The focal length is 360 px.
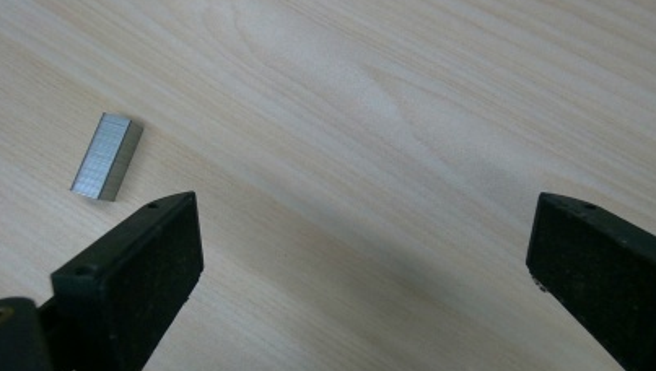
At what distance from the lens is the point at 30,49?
163 millimetres

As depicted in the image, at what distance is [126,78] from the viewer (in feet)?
0.519

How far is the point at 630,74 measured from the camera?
148 millimetres

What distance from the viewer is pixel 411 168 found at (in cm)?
14.5

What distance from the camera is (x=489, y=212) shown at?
14.1cm

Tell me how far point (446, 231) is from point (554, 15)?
10.9 centimetres

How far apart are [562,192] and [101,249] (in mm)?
156

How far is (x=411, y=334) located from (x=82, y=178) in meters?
0.141

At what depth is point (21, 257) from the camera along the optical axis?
0.481ft

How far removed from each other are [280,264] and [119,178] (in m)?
0.076

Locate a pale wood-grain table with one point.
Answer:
[411,93]

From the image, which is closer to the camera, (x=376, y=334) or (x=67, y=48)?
(x=376, y=334)

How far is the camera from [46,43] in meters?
0.163

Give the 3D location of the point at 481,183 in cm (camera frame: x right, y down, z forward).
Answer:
(6.2, -0.1, 14.3)

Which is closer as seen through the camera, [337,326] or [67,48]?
[337,326]

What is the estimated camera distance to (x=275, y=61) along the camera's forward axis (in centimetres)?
15.6

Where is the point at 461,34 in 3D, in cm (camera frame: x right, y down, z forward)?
(5.9, -6.7, 15.4)
